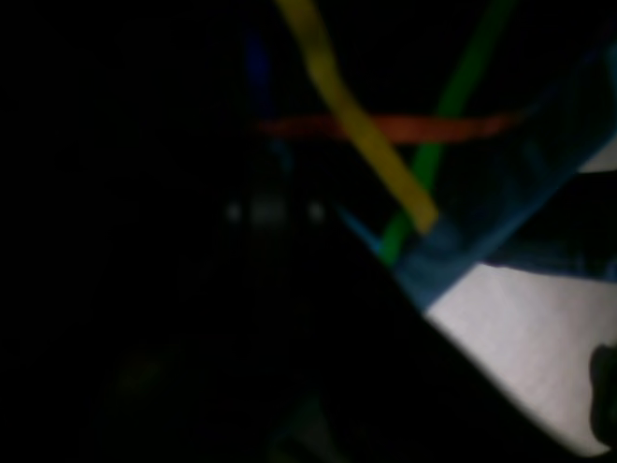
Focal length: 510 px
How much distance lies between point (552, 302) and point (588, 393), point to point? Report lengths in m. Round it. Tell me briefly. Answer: 0.3m or so.
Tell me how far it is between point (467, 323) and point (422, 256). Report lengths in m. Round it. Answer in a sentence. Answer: The distance is about 1.1m.
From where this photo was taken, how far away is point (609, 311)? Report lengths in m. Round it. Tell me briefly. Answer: Looks like 1.5m.
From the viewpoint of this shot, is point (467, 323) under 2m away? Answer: Yes
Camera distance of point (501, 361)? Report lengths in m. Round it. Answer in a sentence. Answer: I'd say 1.3m.
